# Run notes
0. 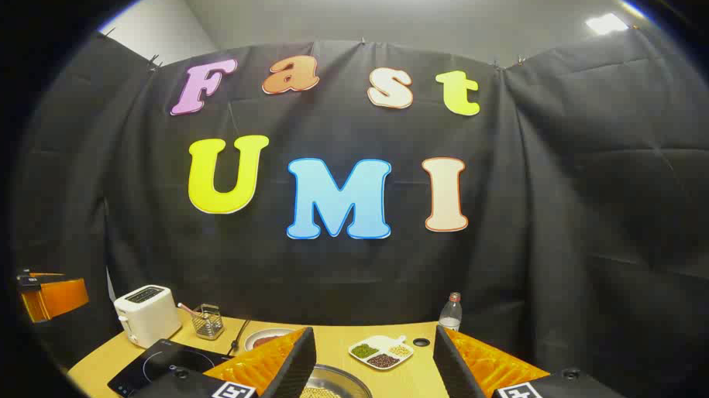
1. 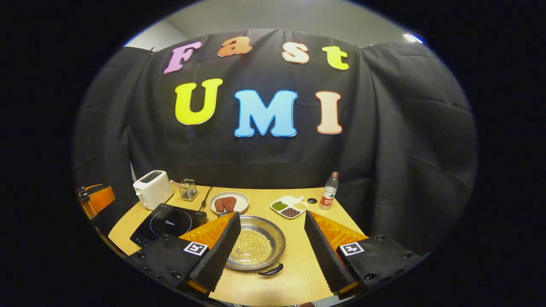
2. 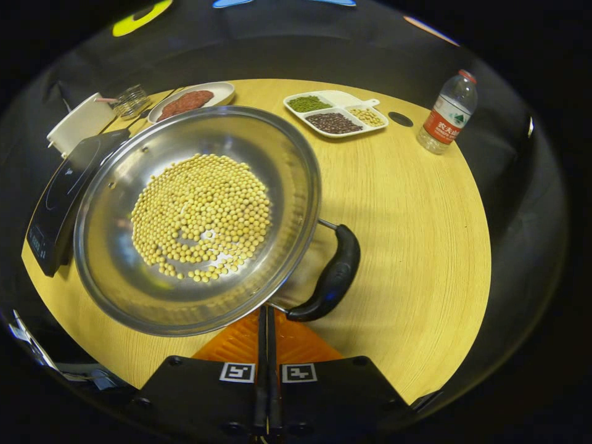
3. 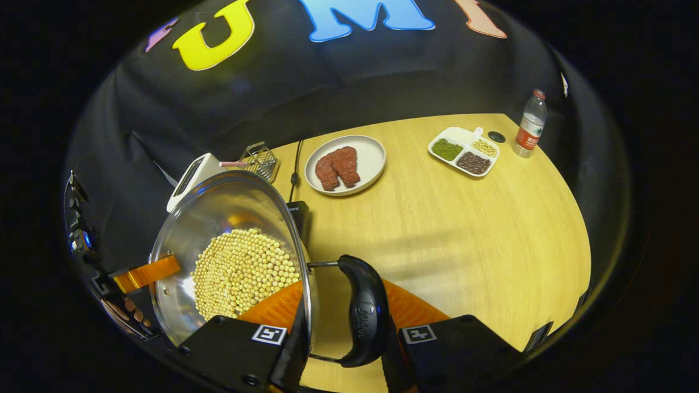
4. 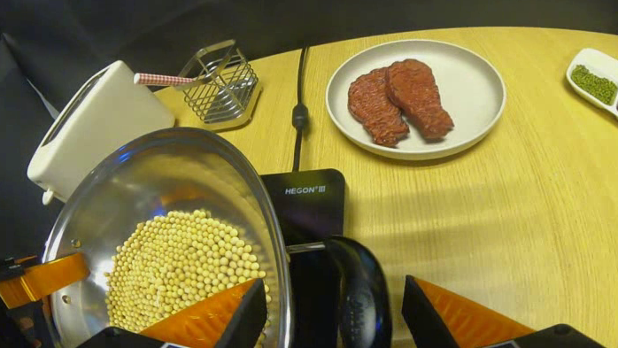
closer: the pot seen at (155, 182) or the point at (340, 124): The pot seen at (155, 182)
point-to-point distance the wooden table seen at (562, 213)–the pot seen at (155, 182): 17.1 in
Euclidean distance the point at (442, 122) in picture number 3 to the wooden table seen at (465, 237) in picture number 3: 16.8 in
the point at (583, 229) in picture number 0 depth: 21.5 in
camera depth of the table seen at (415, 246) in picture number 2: 8.1 in
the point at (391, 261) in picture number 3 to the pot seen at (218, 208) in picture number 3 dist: 11.0 in
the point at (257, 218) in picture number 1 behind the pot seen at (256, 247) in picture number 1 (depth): 3.6 in
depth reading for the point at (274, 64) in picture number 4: 22.1 in
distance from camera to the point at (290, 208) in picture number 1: 24.7 in
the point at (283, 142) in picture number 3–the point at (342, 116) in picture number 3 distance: 9.9 in
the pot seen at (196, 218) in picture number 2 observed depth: 7.7 in
